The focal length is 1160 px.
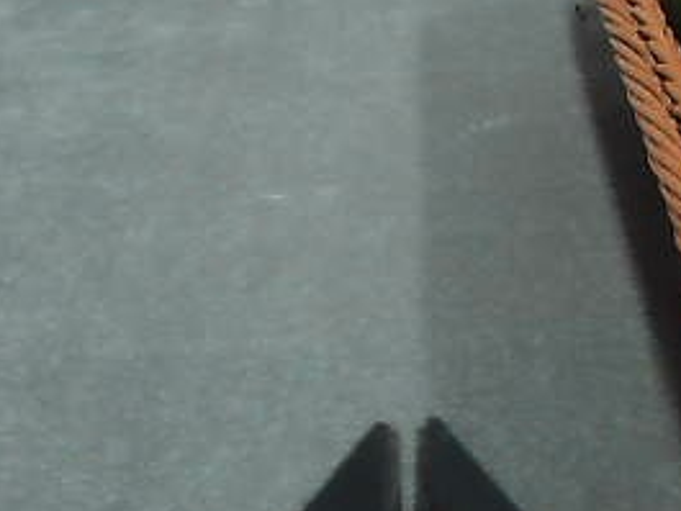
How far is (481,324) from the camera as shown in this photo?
0.317m

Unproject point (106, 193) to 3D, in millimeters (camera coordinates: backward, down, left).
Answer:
(-385, -20, 76)

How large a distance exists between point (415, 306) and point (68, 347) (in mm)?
95

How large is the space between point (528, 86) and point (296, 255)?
0.404 ft

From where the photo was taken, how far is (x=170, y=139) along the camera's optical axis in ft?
1.348

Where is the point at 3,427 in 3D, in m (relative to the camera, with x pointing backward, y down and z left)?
(-0.303, 0.043, 0.084)

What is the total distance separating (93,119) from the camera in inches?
16.75

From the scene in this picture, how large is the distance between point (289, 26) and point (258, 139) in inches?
3.41

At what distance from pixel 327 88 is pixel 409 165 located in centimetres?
6.4

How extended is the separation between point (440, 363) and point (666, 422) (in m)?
0.059

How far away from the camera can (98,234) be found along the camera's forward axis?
368 mm

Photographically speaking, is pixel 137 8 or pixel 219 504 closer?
pixel 219 504

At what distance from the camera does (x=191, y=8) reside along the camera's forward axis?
49.6 cm

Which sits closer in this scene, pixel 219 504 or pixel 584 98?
pixel 219 504

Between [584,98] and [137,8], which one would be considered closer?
[584,98]

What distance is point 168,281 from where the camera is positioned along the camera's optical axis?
13.58 inches

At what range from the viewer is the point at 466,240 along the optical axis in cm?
34.7

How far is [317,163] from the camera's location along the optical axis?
39.0cm

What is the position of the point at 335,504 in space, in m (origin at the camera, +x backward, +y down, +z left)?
(-0.104, 0.022, 0.000)

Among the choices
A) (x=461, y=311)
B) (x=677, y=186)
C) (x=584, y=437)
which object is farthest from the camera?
(x=461, y=311)

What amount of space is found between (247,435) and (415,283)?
69mm

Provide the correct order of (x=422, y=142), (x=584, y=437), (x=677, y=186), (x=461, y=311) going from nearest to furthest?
(x=677, y=186) < (x=584, y=437) < (x=461, y=311) < (x=422, y=142)

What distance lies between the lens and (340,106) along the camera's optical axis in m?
0.419
